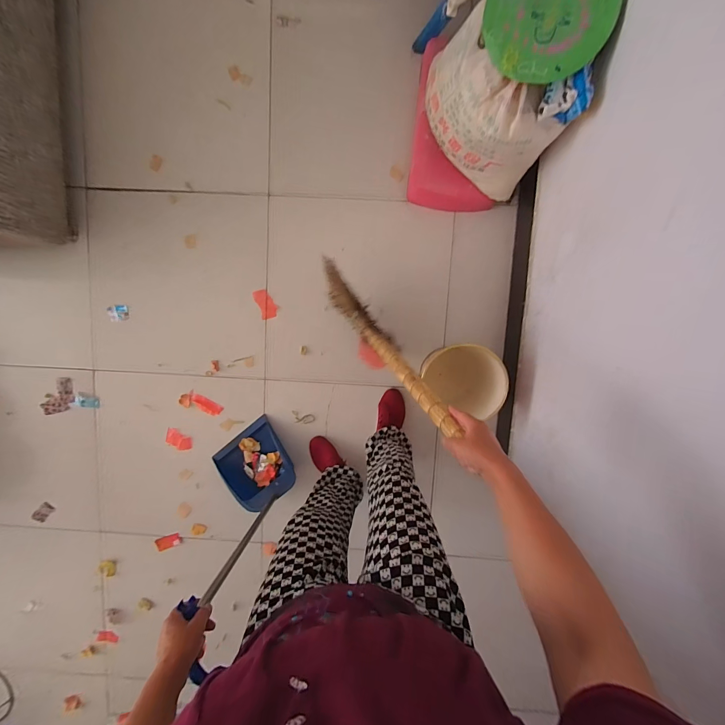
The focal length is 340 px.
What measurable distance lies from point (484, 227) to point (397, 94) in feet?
1.635

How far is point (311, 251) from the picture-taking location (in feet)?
3.738

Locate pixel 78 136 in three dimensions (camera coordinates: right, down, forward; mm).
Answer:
(-944, -747, 1165)

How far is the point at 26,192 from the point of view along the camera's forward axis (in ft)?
3.462

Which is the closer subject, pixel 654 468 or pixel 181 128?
pixel 654 468

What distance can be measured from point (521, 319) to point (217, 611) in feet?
4.496

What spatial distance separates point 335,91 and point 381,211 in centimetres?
40.9

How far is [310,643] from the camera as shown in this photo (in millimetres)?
270

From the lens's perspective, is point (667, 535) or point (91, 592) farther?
point (91, 592)

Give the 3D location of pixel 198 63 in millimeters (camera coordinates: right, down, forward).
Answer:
(-523, -947, 1121)

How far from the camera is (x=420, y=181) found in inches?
41.51

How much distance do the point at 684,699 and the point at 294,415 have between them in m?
1.046

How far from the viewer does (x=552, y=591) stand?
13.74 inches

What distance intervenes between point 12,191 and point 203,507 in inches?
45.03

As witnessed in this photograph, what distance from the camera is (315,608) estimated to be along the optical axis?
40.7cm

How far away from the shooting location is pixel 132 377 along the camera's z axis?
121.2cm

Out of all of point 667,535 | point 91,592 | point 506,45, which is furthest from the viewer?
point 91,592

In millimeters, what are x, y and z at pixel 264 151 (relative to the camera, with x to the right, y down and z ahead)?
(-321, -690, 1152)

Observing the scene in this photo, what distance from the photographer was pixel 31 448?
4.753 ft

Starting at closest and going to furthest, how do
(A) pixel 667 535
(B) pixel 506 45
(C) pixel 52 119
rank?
(A) pixel 667 535 → (B) pixel 506 45 → (C) pixel 52 119

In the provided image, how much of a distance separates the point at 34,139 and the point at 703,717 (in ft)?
6.315

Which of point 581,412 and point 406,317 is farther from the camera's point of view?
point 406,317

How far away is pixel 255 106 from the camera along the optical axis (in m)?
1.143
